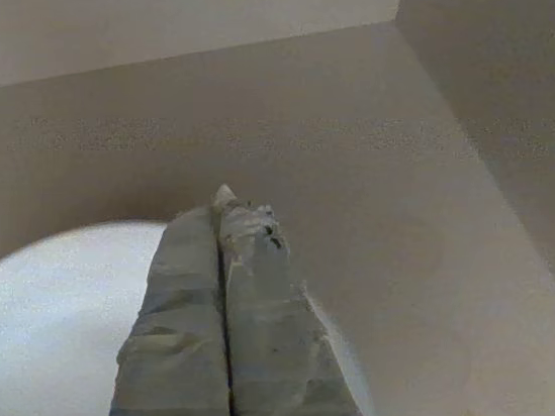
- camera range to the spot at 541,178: 0.256 meters
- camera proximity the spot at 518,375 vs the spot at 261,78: the spot at 518,375
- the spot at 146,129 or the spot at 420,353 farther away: the spot at 146,129
